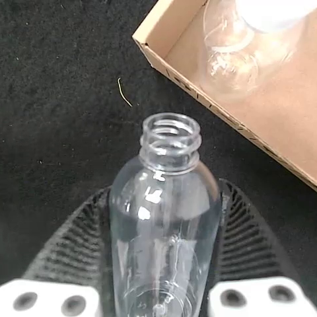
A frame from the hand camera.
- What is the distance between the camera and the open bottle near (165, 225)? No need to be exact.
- 11 centimeters.
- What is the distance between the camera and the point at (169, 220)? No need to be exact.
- 11 centimeters.
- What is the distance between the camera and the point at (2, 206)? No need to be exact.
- 23 centimeters.
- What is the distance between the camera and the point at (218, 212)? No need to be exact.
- 12 centimeters.
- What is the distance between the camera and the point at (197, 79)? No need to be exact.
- 20 centimeters.
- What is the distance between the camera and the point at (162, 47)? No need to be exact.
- 18 centimeters.
